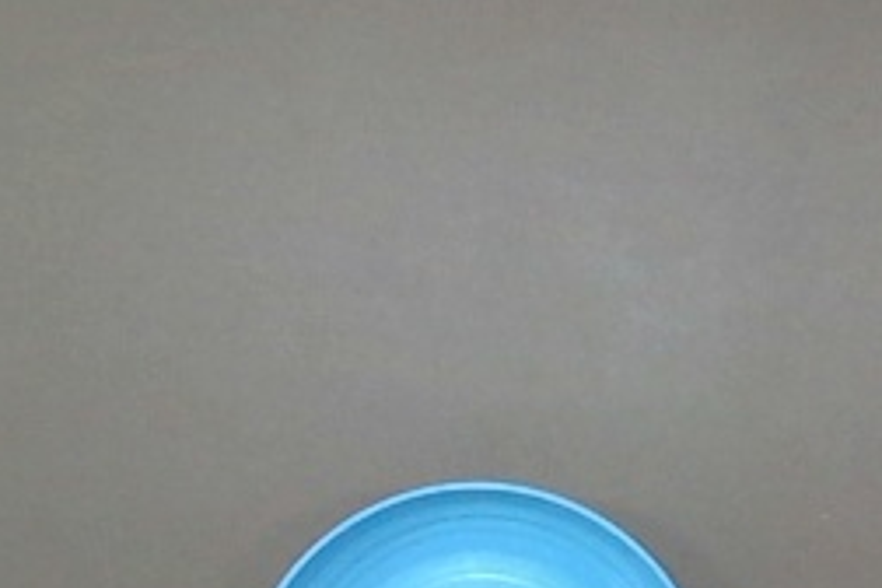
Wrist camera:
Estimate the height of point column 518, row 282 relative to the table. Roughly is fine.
~0 mm
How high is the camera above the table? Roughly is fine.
~584 mm
